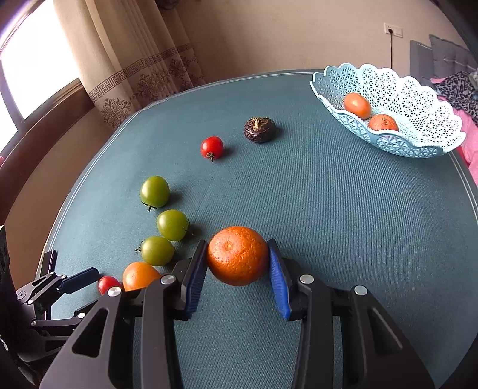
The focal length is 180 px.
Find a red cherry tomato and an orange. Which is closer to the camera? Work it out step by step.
Red cherry tomato: pixel (211, 146), depth ≈ 21.1 cm
Orange: pixel (238, 253), depth ≈ 10.1 cm
Compare the depths: 10.1 < 21.1
Closer: orange
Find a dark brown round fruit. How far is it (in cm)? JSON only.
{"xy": [259, 130], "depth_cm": 20.6}
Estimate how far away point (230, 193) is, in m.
0.186
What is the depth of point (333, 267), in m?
0.115
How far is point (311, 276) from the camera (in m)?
0.077
